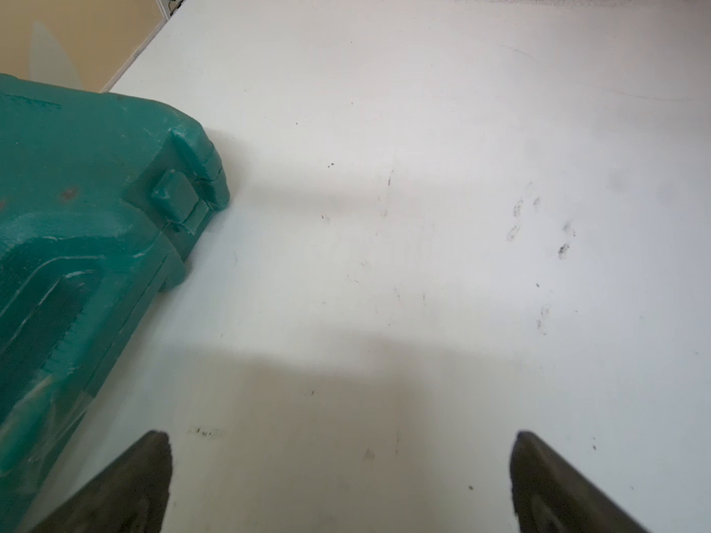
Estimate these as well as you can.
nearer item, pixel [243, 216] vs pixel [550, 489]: pixel [550, 489]
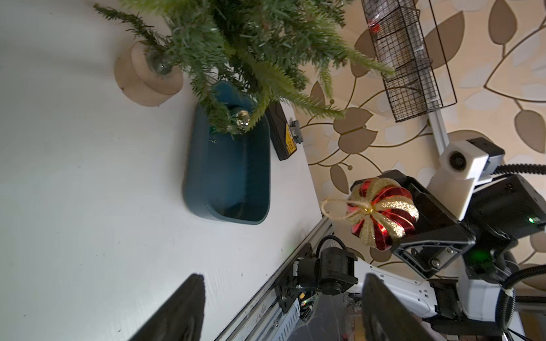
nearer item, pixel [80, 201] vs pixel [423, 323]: pixel [80, 201]
